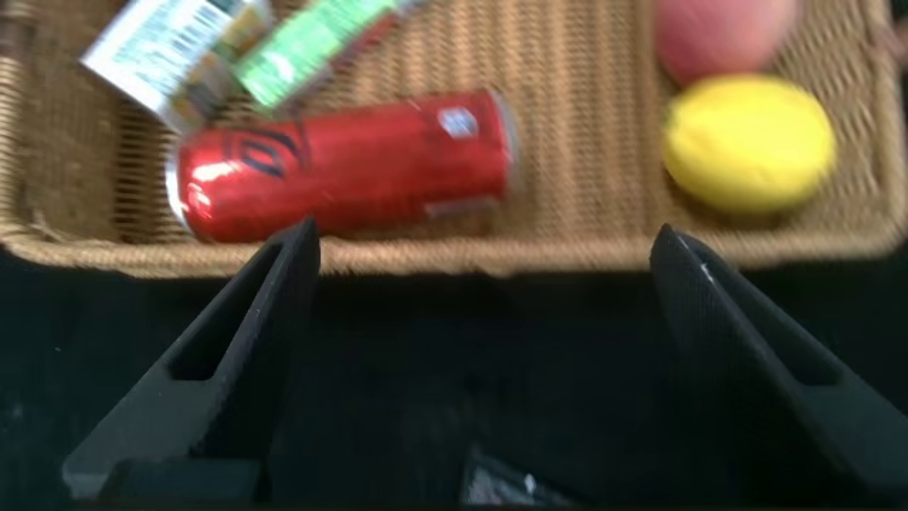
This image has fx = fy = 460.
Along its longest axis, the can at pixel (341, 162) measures 157 mm.
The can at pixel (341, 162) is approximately 55 mm in width.
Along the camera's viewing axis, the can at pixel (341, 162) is 211 mm out.
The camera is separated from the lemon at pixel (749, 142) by 218 mm.
